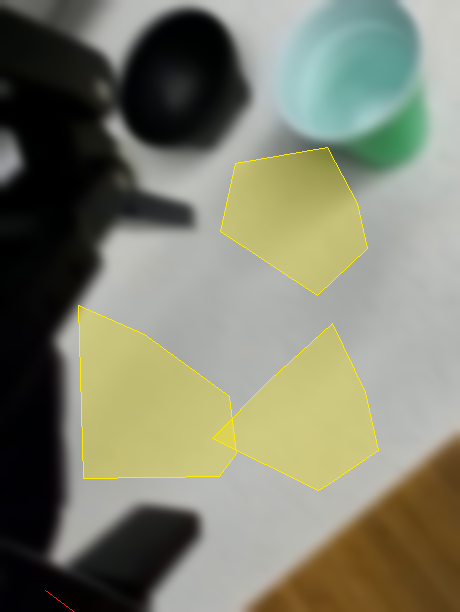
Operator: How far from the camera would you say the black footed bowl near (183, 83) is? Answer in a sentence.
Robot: It's 47.1 cm away.
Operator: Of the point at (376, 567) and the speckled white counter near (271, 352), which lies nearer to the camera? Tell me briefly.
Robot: Looks like the speckled white counter near (271, 352).
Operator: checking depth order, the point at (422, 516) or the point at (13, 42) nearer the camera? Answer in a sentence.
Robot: The point at (13, 42) sits closer.
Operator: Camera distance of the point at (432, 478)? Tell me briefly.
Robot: Close to 115.8 cm.
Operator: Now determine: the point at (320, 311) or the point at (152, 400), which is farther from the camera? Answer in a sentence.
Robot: The more distant is the point at (152, 400).
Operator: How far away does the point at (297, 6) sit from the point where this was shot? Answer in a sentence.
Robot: I'd say 44.5 cm.
